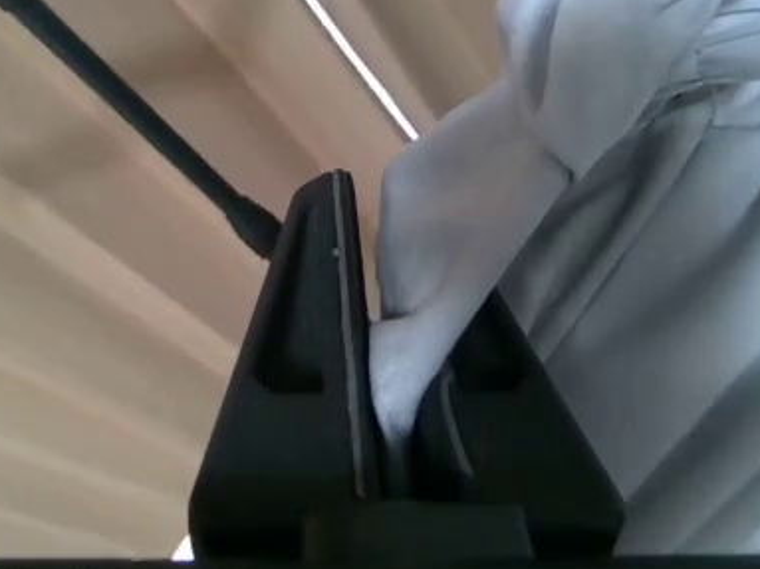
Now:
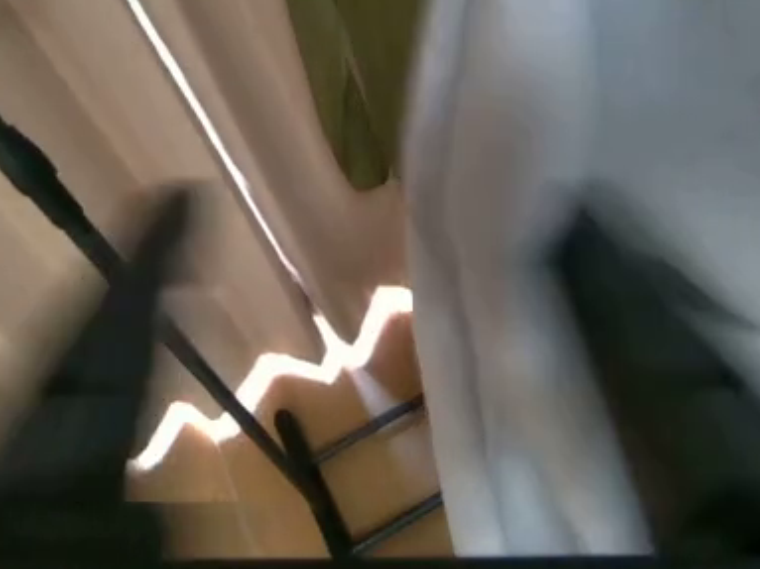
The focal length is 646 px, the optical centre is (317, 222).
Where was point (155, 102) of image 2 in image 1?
[365, 126]
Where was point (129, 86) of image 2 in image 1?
[339, 114]
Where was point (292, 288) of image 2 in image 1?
hidden
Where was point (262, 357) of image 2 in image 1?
hidden
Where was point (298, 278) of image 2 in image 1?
hidden
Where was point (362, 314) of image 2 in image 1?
hidden
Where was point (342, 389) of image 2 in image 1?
hidden
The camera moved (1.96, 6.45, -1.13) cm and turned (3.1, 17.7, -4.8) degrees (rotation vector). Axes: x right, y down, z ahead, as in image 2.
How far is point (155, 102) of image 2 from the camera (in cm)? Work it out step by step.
In image 1: (365, 126)
Lens distortion: small
With the camera's turn undone = (365, 126) rotated by (-3.1, -17.7, 4.8) degrees = (170, 156)
Parallax in y = 156 - 102 = 54 px
Pixels from centre = 156 - 222 = -66 px
Depth = (focal length * move down - pixels from centre * move ahead) / parallax = (646 * 6.45 - (-66) * (-1.13)) / 54 = (4166.7 - 74.58) / 54 = 4092.12 / 54 = 75.8 cm
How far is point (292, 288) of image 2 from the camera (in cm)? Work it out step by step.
In image 1: hidden, so can't triangulate
Estimated depth: about 105.5 cm
